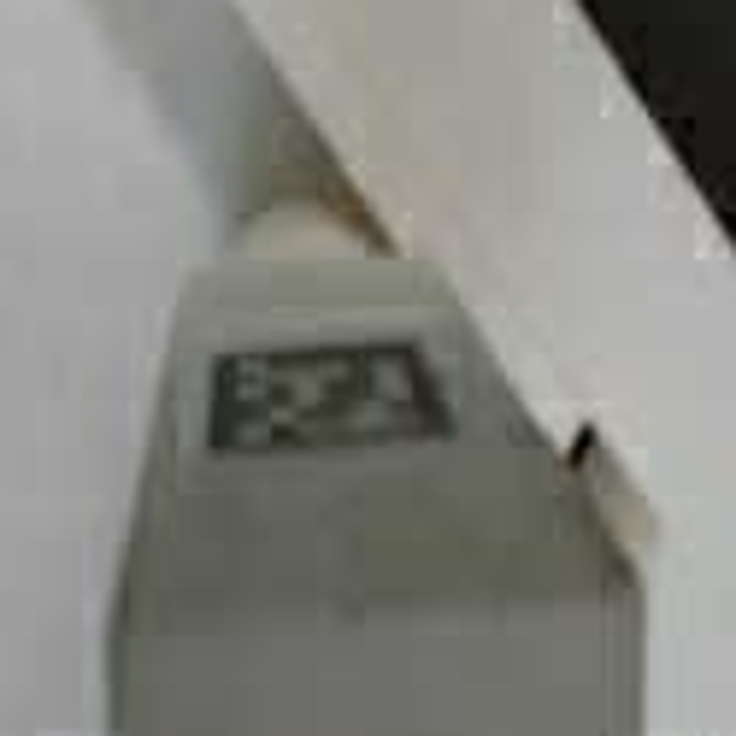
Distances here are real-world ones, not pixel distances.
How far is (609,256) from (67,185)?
0.078 m

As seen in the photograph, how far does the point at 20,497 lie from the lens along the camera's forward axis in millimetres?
142

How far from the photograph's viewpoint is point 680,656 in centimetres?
12.6

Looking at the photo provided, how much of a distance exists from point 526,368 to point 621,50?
0.041m

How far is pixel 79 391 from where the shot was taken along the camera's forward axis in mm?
141

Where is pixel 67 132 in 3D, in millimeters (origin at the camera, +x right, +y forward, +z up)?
(-45, 137, 20)

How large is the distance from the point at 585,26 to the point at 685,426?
0.031 meters

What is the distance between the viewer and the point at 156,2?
0.136 metres

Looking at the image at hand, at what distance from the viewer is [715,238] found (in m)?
0.120

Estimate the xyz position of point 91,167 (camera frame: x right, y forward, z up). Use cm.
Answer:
(-4.2, 13.7, 1.7)

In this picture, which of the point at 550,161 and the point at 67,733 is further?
the point at 67,733

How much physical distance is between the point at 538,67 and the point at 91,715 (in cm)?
8.8

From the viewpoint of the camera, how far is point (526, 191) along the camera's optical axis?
0.117 meters

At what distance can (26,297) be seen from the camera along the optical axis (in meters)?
0.139

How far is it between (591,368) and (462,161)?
0.072ft

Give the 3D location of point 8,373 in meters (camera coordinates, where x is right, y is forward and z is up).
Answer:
(-0.056, 0.140, -0.001)

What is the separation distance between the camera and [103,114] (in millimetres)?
137

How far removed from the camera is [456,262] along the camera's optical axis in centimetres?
11.7

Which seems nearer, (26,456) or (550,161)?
(550,161)

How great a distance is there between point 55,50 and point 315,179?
0.040 metres
